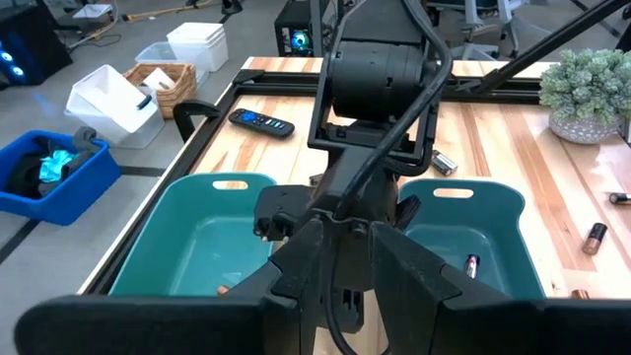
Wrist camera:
What planar nudge makes the fingers point straight at the teal bin at (198, 251) in mm? Just the number. Count right and down as positive. -172, 181
what sideways move puts the gripper in line with the black-and-copper battery at (444, 164) in mm? Just the number. Positive means right. 187
What distance separates the black-and-copper battery at (444, 164) from the camera in mm? Just the number. 505
